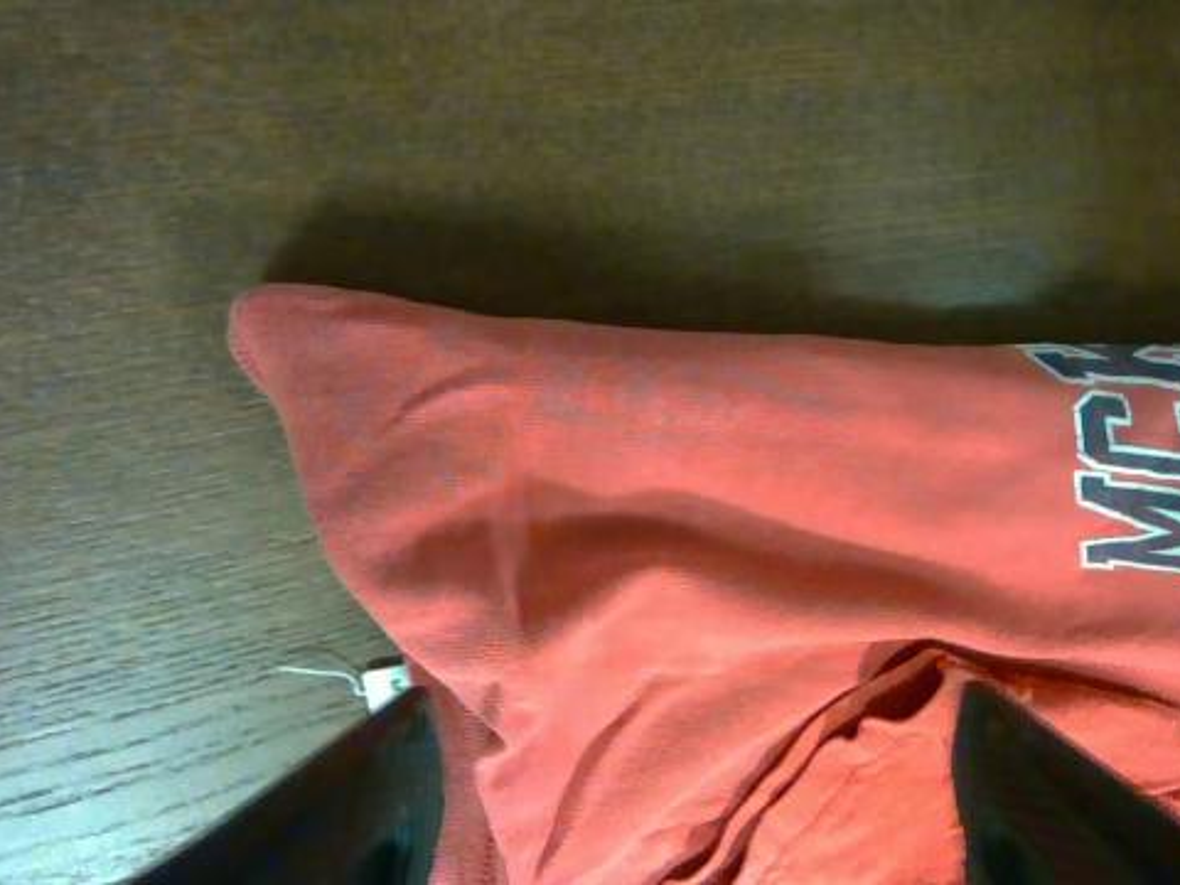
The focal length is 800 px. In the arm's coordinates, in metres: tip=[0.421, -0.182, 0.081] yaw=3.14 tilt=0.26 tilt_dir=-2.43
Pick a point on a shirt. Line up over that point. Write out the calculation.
Shirt: pixel (726, 542)
Going straight down, the gripper lands at: (634, 520)
Offset right in the picture ≈ 0.019 m
Offset up in the picture ≈ -0.006 m
Picture right, in the arm's axes = (cos(yaw), sin(yaw)) = (cos(3.14), sin(3.14)) = (-1.000, 0.002)
Picture up, in the arm's axes = (-sin(yaw), cos(yaw)) = (-0.002, -1.000)
Move = offset right × picture right + offset up × picture up = 0.019 × (-1.000, 0.002) + (-0.006) × (-0.002, -1.000) = (-0.019, 0.006) m
New position = tip + move = (0.421, -0.182) + (-0.019, 0.006) = (0.402, -0.176) m
Distance to move = √((-0.019)² + 0.006²) = 0.01992 m
Lined up before moving (within 0.02 m)? 0.01992 < 0.02, so yes
